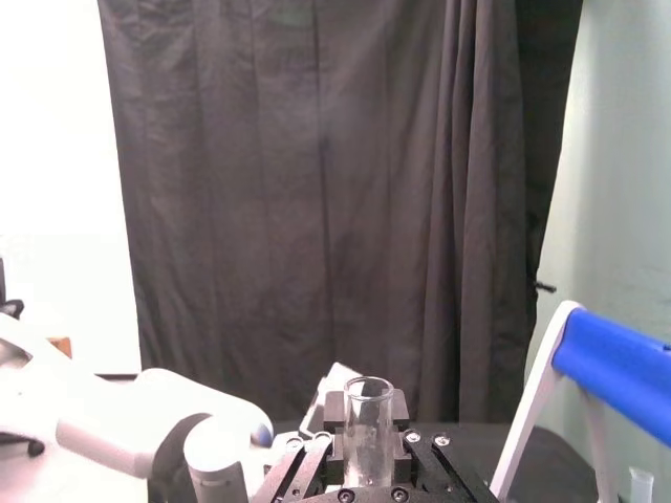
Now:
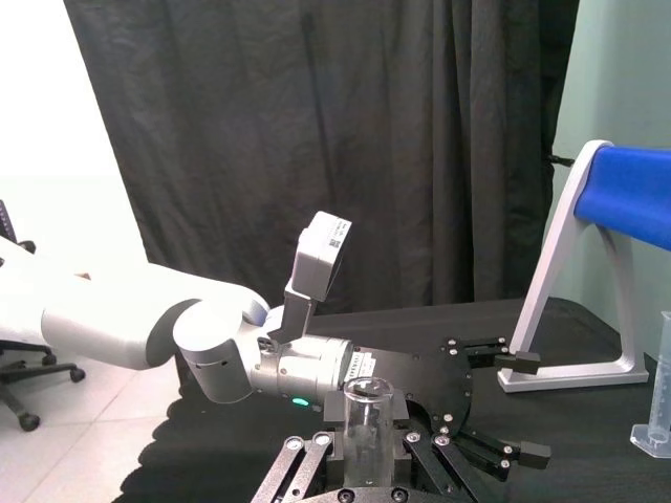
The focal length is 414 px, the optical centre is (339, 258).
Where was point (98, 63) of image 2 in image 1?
[129, 152]
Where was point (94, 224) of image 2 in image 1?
[88, 290]
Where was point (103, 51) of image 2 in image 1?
[136, 143]
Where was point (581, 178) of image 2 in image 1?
[557, 335]
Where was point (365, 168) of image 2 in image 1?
[363, 274]
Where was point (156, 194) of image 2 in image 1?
[160, 274]
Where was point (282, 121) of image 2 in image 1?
[290, 222]
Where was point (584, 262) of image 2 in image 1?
[566, 384]
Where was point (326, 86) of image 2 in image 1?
[334, 197]
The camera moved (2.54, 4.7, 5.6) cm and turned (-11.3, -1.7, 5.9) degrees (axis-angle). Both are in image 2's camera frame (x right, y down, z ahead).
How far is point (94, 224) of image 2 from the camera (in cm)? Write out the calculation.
Match in image 1: (88, 290)
Lens distortion: small
Corrected for the turn = (88, 290) rotated by (11.3, 1.7, -5.9) degrees = (105, 233)
Shift in x = 105 - 94 = 11 px
Pixels from centre = 105 - 339 = -234 px
Depth = (focal length * move right - pixels from centre * move ahead) / shift = (414 * 2.54 - (-234) * 5.6) / 11 = (1051.56 - (-1310.4)) / 11 = 2361.96 / 11 = 214.7 cm
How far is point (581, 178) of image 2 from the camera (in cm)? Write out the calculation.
Match in image 1: (557, 335)
Lens distortion: small
Corrected for the turn = (557, 335) rotated by (11.3, 1.7, -5.9) degrees = (573, 230)
Shift in y = 230 - 178 = 52 px
Pixels from centre = 230 - 258 = -28 px
Depth = (focal length * move down - pixels from centre * move ahead) / shift = (414 * 4.7 - (-28) * 5.6) / 52 = (1945.8 - (-156.8)) / 52 = 2102.6 / 52 = 40.4 cm
